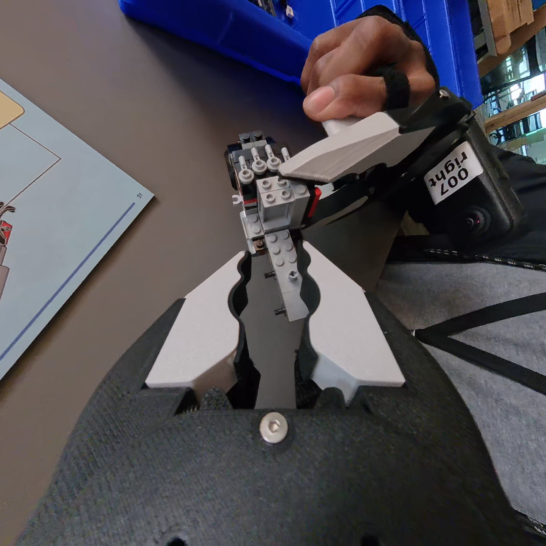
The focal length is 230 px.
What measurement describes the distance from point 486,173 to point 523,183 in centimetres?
20.0

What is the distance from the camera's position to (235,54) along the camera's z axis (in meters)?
0.197

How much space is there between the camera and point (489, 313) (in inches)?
9.08

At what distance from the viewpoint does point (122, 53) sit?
154 millimetres

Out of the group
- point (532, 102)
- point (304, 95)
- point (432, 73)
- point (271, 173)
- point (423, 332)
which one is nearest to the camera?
point (271, 173)

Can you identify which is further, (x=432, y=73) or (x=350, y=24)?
(x=432, y=73)

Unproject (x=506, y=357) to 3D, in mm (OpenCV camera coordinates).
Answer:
(221, 80, 217)

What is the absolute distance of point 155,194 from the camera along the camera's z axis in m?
0.160

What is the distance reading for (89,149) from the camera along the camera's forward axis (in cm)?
13.8

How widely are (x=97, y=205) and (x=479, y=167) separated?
258mm

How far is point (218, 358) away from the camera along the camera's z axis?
69 mm

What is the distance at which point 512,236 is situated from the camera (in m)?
0.153

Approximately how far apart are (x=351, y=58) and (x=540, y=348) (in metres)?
0.279

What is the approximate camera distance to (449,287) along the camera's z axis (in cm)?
27.5

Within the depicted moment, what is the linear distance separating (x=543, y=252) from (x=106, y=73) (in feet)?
1.333

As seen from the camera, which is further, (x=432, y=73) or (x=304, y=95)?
(x=304, y=95)

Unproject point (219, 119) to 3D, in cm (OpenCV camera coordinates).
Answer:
(-4.6, -13.3, 19.8)
